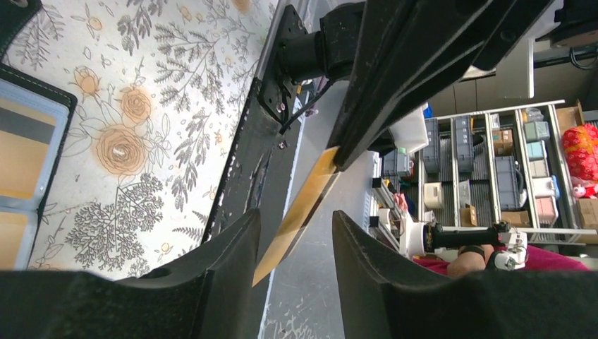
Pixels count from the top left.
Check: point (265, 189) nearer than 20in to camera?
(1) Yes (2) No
(1)
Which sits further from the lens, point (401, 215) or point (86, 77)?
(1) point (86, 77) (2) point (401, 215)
(2)
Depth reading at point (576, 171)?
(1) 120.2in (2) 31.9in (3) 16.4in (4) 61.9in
(1)
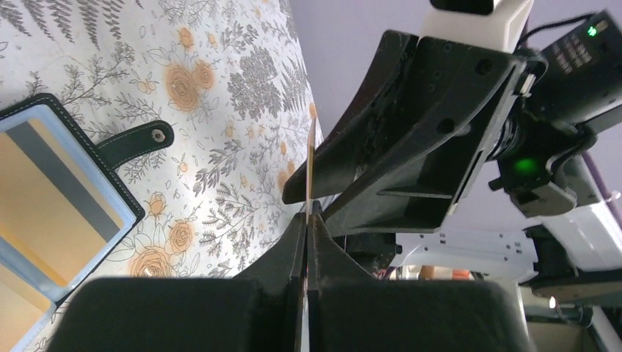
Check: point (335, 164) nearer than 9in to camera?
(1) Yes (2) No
(1)
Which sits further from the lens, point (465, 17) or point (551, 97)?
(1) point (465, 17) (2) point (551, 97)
(2)
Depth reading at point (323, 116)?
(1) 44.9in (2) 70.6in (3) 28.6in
(3)
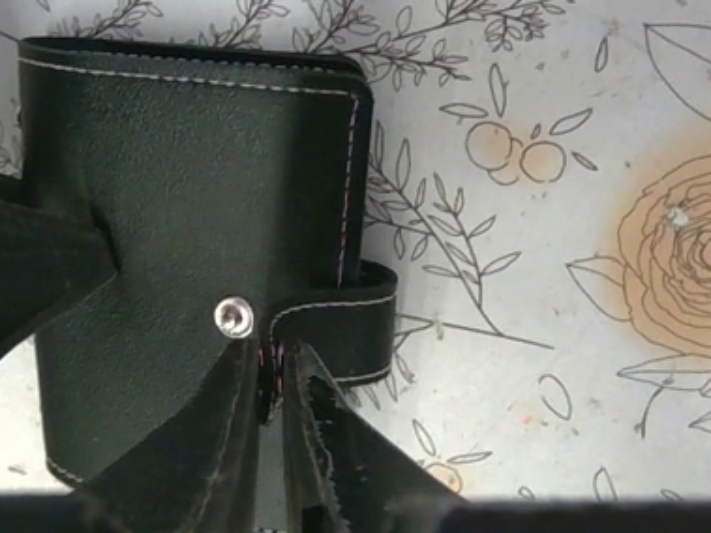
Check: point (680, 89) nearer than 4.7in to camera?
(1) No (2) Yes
(1)
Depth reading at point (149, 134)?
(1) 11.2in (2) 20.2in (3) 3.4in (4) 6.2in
(4)
